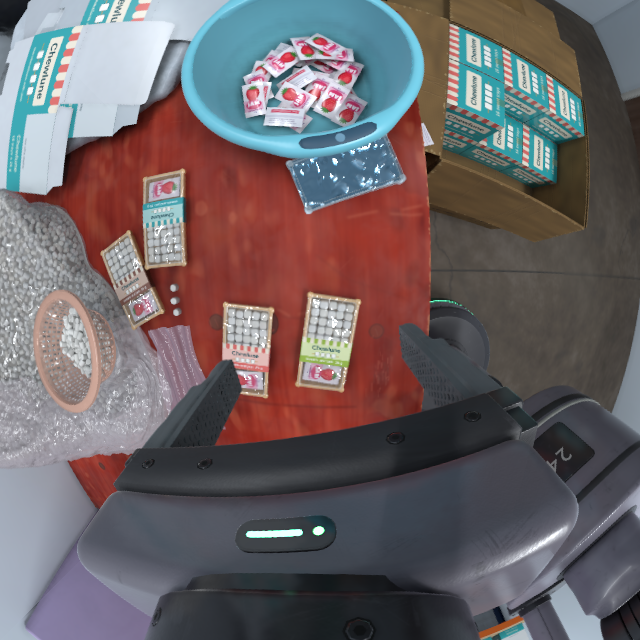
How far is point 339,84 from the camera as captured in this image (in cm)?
29.6

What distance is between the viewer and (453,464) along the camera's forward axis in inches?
1.93

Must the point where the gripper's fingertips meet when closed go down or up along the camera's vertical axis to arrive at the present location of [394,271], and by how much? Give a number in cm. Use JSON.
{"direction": "up", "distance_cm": 9.2}

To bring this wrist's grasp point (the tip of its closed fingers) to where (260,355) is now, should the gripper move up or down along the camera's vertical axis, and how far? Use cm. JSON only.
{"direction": "down", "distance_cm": 2.3}

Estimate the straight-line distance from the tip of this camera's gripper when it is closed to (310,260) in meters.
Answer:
0.215

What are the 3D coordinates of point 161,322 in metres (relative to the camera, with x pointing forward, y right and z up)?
(0.390, -0.243, -0.004)

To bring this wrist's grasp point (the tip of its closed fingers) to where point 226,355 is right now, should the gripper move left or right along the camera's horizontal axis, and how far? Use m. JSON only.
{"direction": "left", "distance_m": 0.131}

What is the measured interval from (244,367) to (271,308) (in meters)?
0.096

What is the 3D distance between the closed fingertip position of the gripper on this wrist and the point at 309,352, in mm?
204

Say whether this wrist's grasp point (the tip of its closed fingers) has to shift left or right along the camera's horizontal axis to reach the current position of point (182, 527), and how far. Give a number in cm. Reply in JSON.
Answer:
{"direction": "left", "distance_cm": 2.7}

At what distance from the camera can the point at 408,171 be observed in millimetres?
341

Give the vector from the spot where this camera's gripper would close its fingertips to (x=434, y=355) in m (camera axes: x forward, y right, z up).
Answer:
(-0.059, 0.055, 0.009)

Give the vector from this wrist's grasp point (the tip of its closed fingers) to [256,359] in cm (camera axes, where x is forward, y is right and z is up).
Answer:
(20.5, -8.7, -2.9)

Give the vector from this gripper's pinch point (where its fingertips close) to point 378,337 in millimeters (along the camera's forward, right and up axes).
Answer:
(216, 85, 1)

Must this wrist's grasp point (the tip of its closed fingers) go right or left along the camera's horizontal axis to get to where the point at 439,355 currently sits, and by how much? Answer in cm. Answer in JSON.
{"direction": "right", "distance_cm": 5.6}

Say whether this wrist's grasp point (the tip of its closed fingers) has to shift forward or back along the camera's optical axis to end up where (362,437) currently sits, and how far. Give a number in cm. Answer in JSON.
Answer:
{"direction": "back", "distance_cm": 11.7}

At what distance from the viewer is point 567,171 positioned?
562 millimetres

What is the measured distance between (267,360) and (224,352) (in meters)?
0.063

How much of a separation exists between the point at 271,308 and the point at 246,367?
94mm

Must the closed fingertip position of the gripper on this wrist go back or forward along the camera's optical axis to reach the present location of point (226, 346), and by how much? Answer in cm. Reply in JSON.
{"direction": "forward", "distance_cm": 20.0}
